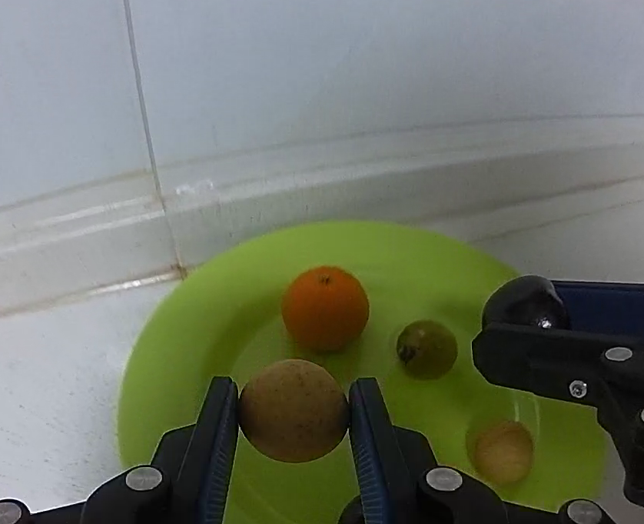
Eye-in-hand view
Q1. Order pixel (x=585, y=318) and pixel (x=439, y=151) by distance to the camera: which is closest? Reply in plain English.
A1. Pixel (x=585, y=318) and pixel (x=439, y=151) differ in depth, and the closer of them is pixel (x=585, y=318).

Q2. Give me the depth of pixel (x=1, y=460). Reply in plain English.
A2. From the lens, pixel (x=1, y=460) is about 6.8 inches away.

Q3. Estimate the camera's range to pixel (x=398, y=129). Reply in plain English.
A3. From where the picture was taken, pixel (x=398, y=129) is about 11.0 inches away.

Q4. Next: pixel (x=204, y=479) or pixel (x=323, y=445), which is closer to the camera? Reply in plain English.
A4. Depth-wise, of pixel (x=204, y=479) and pixel (x=323, y=445), the nearer is pixel (x=204, y=479).

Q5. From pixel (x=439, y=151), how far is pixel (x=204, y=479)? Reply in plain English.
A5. Pixel (x=204, y=479) lies at a distance from pixel (x=439, y=151) of about 10.5 inches.

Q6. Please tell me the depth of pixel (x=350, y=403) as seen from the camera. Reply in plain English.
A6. The distance between the camera and pixel (x=350, y=403) comes out to 4.5 inches.

